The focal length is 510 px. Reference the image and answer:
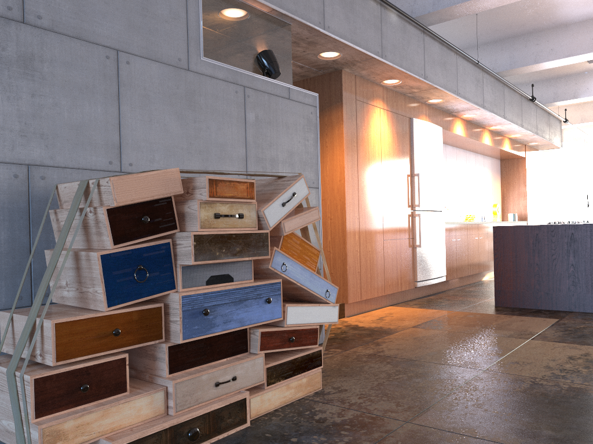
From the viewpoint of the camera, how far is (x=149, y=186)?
2.24 m

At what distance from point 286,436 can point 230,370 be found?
417 millimetres

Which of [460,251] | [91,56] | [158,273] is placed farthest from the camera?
[460,251]

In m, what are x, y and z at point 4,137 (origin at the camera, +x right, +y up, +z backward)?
(-1.49, 0.46, -2.44)

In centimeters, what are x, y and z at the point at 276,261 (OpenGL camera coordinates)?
(-23, -16, -286)

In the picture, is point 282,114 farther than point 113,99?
Yes

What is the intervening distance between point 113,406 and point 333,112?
13.9ft

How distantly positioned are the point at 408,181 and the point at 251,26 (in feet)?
11.3

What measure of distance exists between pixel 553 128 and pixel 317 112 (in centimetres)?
863

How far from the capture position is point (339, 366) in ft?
11.9

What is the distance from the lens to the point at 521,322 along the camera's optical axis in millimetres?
5083

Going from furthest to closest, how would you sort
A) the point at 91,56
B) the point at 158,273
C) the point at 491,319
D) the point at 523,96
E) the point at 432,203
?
the point at 523,96 > the point at 432,203 > the point at 491,319 > the point at 91,56 > the point at 158,273

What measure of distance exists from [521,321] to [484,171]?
6.10 m

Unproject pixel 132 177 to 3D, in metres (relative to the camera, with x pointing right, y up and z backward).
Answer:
(-0.79, 0.24, -2.17)

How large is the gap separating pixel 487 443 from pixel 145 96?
262 cm

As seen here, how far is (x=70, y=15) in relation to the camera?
270 cm

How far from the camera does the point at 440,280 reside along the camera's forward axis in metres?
7.39

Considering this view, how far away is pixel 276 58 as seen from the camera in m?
4.03

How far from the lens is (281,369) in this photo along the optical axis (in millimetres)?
2851

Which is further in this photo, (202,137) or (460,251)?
(460,251)

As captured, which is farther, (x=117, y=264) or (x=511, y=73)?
(x=511, y=73)

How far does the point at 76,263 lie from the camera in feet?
7.20

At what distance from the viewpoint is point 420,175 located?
6935mm
